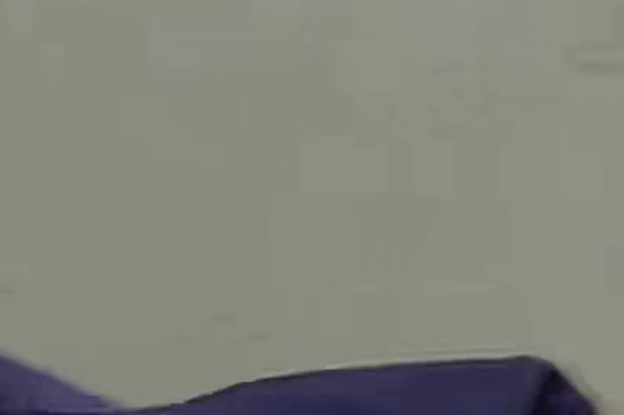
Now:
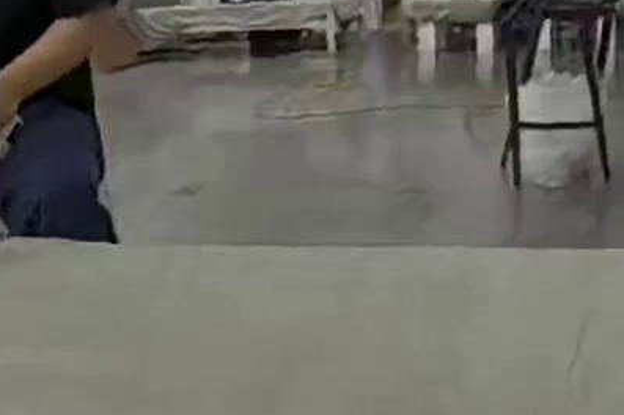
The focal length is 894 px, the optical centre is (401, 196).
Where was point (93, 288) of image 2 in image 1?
out of view
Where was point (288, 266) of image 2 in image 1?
out of view
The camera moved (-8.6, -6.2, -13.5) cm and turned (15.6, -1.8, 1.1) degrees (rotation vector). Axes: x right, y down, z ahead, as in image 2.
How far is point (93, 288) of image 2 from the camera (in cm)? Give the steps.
Same point in image 1: out of view, so can't triangulate
Depth by eye ≈ 100.4 cm
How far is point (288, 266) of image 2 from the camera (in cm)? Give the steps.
Same point in image 1: out of view, so can't triangulate
Depth by eye ≈ 106.8 cm
